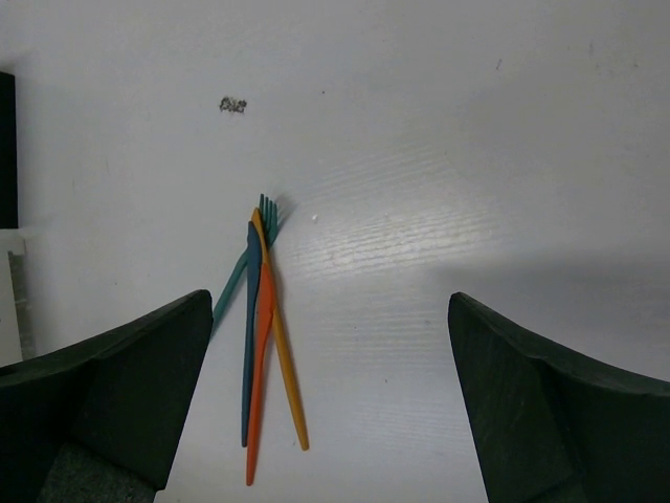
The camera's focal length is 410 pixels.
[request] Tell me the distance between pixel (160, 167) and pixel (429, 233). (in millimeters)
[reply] Approximately 262 mm
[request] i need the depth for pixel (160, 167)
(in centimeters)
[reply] Approximately 37.9 cm
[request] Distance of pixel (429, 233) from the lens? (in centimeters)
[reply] Approximately 26.2 cm
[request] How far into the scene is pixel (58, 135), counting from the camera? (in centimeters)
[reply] Approximately 45.9 cm
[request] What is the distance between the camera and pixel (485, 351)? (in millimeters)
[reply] Approximately 110 mm
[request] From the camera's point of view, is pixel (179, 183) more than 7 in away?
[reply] Yes
